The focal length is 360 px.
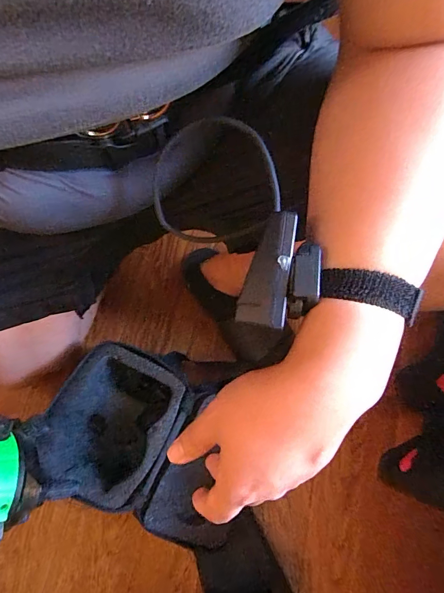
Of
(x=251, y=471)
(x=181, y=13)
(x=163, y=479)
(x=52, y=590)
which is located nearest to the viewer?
(x=181, y=13)

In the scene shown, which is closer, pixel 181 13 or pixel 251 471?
pixel 181 13

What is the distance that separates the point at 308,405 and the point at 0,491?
0.30 metres

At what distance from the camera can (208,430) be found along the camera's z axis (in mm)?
232

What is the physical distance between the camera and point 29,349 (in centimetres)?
49.5

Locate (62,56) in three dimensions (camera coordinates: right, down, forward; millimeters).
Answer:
(-74, -111, 166)

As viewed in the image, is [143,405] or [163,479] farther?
[143,405]

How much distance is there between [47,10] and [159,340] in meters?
0.54

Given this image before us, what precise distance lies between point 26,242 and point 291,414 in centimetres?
40.5

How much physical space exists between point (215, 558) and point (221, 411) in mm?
467

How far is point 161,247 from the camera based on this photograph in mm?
705

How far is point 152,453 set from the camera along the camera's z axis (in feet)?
1.52

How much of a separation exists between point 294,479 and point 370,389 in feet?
0.24

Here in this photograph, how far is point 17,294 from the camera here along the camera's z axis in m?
0.47

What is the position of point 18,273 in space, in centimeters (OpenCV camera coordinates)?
(-26.1, -2.9, 46.0)

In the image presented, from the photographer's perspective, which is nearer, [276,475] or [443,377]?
[276,475]

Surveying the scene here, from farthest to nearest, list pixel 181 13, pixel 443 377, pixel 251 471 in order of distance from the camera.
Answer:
pixel 443 377
pixel 251 471
pixel 181 13

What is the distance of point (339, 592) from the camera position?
0.53 meters

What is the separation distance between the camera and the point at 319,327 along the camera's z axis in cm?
19.5

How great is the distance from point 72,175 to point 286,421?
25.0 centimetres

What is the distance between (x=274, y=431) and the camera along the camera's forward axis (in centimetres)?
19.9

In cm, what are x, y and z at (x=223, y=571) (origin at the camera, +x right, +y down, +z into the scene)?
(0.2, 41.9, 54.7)

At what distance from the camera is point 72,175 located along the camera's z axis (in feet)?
0.97
